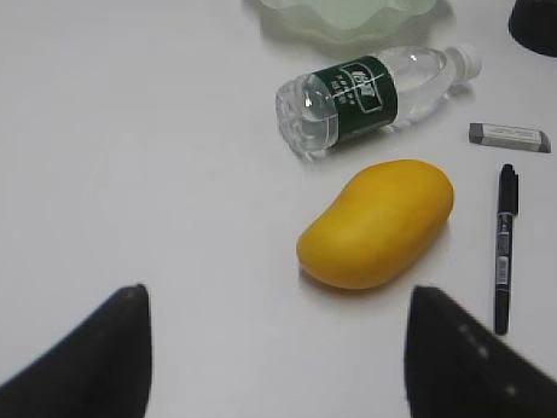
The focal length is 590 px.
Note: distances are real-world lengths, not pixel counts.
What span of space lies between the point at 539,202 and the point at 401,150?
10.6cm

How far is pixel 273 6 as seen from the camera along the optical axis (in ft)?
1.696

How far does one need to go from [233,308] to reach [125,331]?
28.4 centimetres

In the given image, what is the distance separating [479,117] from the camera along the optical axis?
0.497 m

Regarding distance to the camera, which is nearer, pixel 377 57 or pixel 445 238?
pixel 445 238

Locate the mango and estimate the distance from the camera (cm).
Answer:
[375,222], 36.8 cm

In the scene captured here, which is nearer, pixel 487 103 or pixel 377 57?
pixel 377 57

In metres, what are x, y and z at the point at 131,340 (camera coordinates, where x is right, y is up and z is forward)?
(-0.026, -0.023, 0.105)

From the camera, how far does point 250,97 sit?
504 mm

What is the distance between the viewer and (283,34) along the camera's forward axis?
1.833 ft

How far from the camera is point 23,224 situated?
41.6 centimetres

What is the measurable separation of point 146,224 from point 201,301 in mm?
74

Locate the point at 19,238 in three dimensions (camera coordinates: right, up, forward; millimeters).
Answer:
(-178, -20, 409)

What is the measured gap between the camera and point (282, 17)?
0.573 metres

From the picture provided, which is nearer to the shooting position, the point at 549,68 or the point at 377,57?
the point at 377,57

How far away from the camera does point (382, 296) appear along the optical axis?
1.287 feet

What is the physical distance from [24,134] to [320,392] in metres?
0.302

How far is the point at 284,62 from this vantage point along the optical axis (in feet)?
1.752
